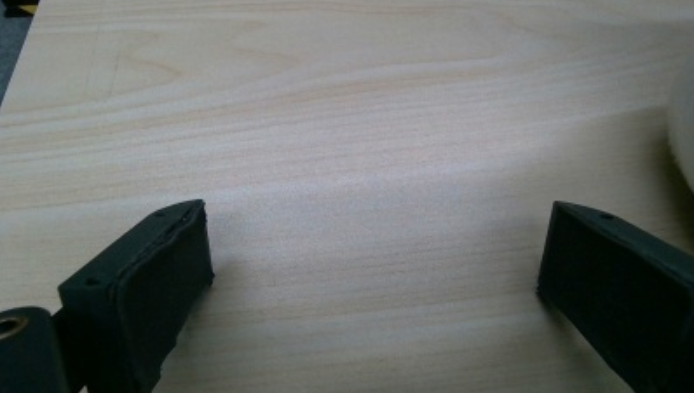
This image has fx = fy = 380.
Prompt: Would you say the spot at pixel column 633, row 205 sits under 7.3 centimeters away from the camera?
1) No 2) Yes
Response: 1)

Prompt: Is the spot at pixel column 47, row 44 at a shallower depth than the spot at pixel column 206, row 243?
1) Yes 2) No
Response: 2)

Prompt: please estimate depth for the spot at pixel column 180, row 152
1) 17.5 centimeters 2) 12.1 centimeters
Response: 2)

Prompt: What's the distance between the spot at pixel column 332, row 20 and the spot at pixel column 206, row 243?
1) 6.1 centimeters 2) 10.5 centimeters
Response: 2)

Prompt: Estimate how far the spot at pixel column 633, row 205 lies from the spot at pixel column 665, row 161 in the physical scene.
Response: 2.2 centimeters

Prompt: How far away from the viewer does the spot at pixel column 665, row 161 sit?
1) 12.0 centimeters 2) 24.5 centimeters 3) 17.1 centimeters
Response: 1)

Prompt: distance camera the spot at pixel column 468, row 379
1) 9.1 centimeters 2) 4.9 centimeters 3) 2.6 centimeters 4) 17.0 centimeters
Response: 1)

